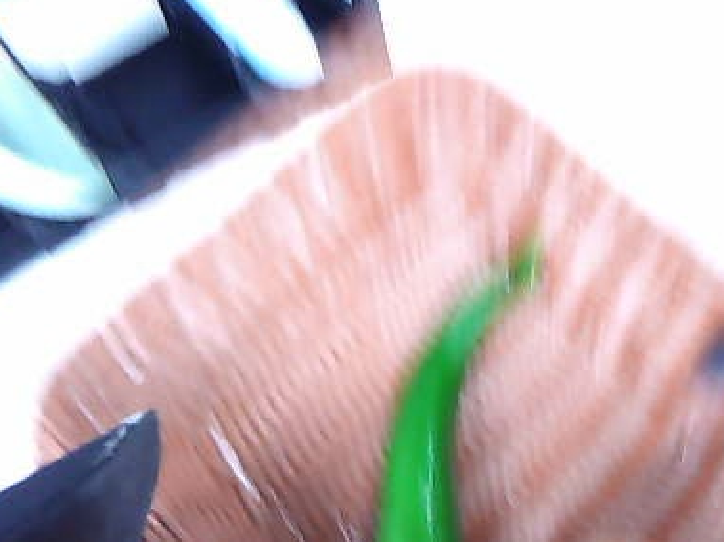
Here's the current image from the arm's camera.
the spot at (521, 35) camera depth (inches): 22.9
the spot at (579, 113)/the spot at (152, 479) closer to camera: spot at (152, 479)
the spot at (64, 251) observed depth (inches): 20.1
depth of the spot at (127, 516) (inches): 3.9
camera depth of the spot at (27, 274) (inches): 20.1
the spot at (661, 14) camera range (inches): 22.4
